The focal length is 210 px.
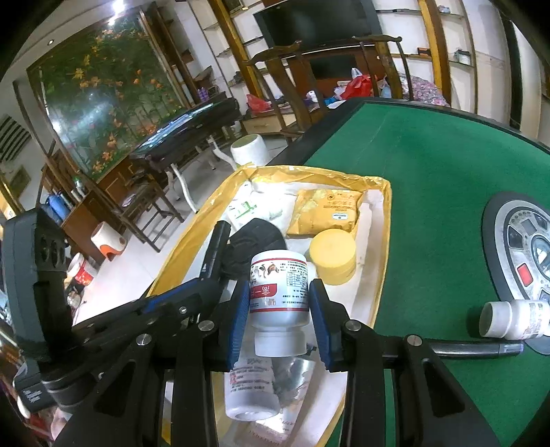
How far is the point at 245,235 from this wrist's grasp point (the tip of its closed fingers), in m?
0.093

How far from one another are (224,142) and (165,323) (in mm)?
2895

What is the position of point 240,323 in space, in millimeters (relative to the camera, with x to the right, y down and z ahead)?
(-16, 41, 90)

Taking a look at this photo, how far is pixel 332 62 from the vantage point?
1564 millimetres

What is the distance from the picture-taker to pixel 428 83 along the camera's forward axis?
108.4 cm

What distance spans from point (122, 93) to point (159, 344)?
3.055 m

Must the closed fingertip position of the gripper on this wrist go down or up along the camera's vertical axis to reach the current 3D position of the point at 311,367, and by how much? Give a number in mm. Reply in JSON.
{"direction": "down", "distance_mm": 59}

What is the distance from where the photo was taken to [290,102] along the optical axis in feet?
3.092

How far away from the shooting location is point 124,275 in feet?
5.058

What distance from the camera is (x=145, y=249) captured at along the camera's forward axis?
167.9cm

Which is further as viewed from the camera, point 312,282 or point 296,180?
point 296,180

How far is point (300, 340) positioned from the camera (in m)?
0.106

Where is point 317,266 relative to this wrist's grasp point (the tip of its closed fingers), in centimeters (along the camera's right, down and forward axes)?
(3.2, -1.0, 4.1)

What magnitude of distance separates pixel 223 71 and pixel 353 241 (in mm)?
3112

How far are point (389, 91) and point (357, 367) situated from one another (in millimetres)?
1739

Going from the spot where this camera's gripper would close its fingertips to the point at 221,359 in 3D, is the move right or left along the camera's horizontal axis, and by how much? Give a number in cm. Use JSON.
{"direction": "left", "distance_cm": 2.1}

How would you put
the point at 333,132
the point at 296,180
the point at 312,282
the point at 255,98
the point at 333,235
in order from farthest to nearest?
the point at 255,98 → the point at 333,132 → the point at 296,180 → the point at 333,235 → the point at 312,282

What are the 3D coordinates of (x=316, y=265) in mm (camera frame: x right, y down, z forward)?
(33, 26, 170)

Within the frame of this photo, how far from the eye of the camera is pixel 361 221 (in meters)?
0.207

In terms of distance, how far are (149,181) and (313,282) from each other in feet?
6.265

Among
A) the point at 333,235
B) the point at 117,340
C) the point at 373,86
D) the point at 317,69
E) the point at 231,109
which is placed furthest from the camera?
the point at 317,69

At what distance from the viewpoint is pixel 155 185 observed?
1579 mm

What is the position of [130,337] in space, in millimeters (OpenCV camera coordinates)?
(-70, 50, 75)

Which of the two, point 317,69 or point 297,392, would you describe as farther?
point 317,69

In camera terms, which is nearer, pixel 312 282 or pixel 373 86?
pixel 312 282

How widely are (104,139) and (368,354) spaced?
290.8cm

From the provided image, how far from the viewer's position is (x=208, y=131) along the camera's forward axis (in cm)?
142.6
